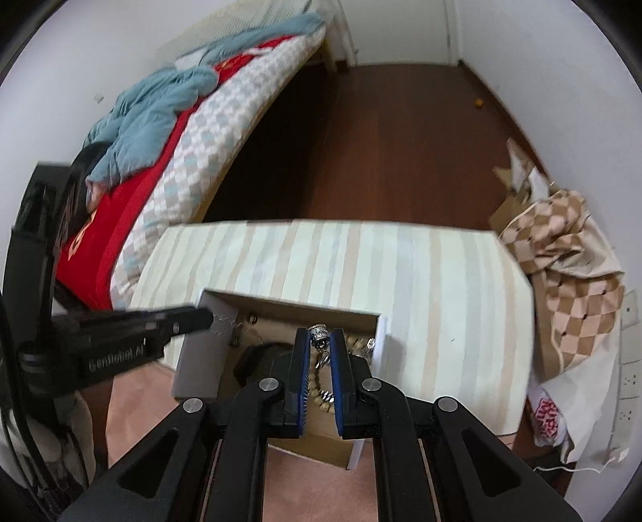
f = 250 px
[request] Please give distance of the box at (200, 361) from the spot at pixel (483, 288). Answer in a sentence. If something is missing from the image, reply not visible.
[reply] The estimated distance from the spot at pixel (483, 288) to the box at (200, 361) is 30.6 cm.
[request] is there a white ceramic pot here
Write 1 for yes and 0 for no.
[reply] 0
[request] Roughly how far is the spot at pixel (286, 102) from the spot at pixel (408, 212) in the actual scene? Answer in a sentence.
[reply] The distance of the spot at pixel (286, 102) from the spot at pixel (408, 212) is about 126.7 cm.
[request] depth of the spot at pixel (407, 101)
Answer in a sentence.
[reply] Looking through the camera, the spot at pixel (407, 101) is about 109.7 cm away.
